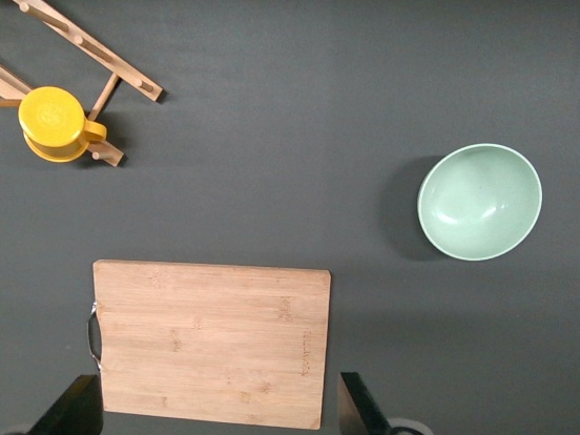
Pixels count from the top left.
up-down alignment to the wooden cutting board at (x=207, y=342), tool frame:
11.0 cm down
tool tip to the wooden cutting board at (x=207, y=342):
42.4 cm
